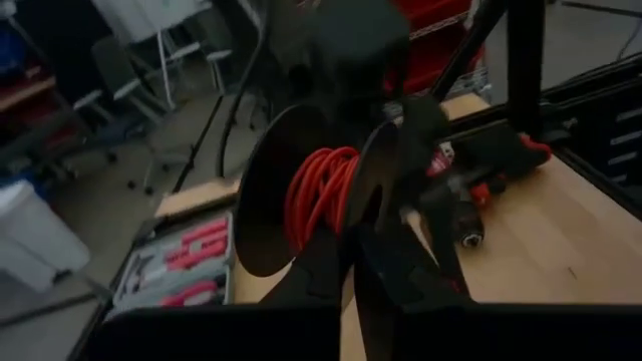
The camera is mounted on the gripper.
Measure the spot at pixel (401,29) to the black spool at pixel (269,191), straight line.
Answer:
5.8 inches
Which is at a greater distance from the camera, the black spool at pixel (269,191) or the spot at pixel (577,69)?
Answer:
the spot at pixel (577,69)
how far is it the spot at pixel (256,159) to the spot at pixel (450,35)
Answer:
77.4 inches
